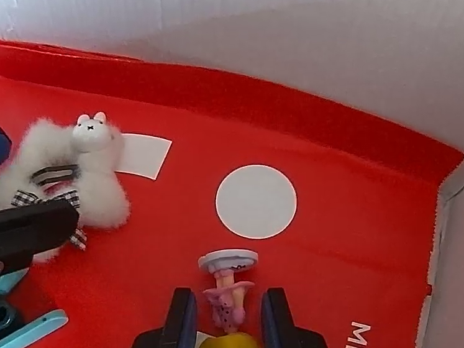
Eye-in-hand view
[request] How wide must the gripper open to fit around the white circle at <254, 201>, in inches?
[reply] About 1.3 inches.
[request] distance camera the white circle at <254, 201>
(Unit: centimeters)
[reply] About 15.3 centimeters.
